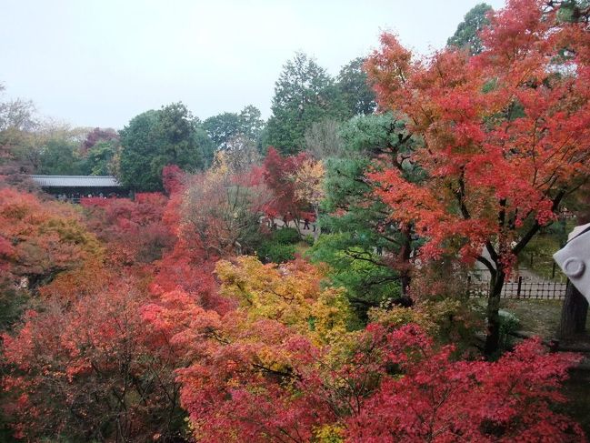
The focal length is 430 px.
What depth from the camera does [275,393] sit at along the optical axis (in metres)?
7.40

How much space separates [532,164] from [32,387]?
1339cm

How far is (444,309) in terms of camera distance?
8.18 m

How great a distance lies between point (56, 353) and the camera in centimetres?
1140

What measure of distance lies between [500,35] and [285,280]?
8.43 metres

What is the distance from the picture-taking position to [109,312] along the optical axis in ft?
37.4

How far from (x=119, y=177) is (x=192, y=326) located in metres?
30.5

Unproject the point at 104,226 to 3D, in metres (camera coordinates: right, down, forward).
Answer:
(-10.14, 0.24, 22.70)

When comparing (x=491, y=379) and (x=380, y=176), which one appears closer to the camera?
(x=491, y=379)

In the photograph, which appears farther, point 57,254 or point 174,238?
point 174,238

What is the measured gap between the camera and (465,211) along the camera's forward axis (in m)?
8.40

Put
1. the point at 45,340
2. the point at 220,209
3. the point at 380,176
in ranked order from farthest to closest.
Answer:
the point at 220,209 → the point at 45,340 → the point at 380,176

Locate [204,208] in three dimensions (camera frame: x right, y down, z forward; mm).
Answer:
(-4557, -639, 21411)

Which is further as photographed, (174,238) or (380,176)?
(174,238)

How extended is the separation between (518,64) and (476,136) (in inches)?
100

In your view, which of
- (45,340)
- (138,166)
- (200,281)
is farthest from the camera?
(138,166)

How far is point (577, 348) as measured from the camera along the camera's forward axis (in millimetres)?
10188

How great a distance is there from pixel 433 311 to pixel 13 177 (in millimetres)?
27638

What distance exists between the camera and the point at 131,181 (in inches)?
1348

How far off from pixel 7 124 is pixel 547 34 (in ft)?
124

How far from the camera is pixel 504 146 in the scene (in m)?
7.88

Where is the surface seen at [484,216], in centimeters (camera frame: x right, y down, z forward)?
(363, -9, 818)

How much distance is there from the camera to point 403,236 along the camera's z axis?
39.9 feet
